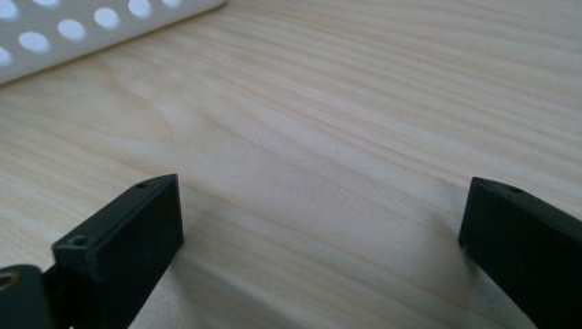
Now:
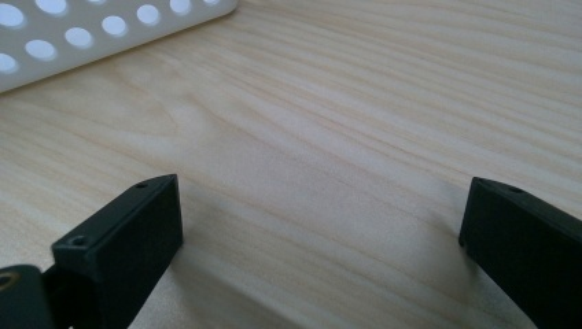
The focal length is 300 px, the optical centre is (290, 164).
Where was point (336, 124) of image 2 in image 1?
[334, 127]
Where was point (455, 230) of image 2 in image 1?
[454, 234]
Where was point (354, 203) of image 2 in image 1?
[353, 208]
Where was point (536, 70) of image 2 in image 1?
[533, 70]
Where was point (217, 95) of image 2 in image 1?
[213, 99]
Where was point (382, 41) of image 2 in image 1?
[379, 42]
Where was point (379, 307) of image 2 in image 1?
[379, 314]
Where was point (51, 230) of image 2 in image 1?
[45, 240]
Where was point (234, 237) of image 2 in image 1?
[231, 245]
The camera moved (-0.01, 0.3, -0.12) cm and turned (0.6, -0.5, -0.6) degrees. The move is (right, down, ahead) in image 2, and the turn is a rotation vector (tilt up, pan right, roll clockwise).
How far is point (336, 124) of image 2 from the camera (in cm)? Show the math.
In image 1: (334, 127)
Lens distortion: small
Without the rotation = (334, 127) rotated by (-0.6, 0.5, 0.6) degrees = (337, 131)
Parallax in y = 131 − 124 = 7 px, too small to triangulate
Depth by eye ≈ 12.1 cm
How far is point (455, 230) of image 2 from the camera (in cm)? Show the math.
In image 1: (454, 234)
Lens distortion: small
Without the rotation = (454, 234) rotated by (-0.6, 0.5, 0.6) degrees = (457, 239)
Parallax in y = 239 − 230 = 9 px, too small to triangulate
Depth by eye ≈ 10.0 cm
